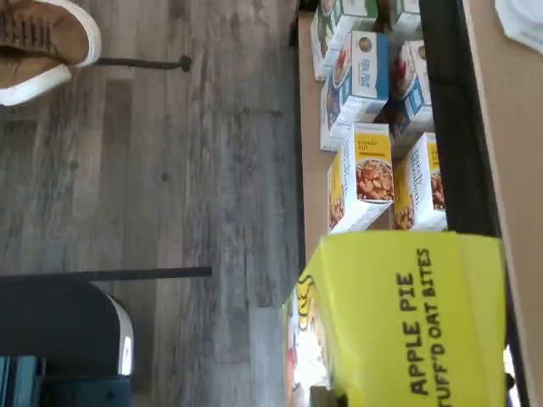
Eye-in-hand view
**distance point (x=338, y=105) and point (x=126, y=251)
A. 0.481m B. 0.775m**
A. 0.481m

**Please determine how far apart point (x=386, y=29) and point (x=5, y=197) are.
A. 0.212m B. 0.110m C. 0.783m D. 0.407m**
C. 0.783m

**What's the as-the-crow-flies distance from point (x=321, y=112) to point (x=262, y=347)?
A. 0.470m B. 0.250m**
A. 0.470m

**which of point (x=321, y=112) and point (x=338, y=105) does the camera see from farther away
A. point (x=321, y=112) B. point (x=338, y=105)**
A. point (x=321, y=112)

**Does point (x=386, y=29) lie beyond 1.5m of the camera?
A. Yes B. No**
B. No

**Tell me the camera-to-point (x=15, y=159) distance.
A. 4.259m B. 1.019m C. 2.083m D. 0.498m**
B. 1.019m

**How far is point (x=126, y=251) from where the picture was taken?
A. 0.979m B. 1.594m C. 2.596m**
A. 0.979m

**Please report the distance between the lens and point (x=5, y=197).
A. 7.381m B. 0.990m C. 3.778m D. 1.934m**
B. 0.990m

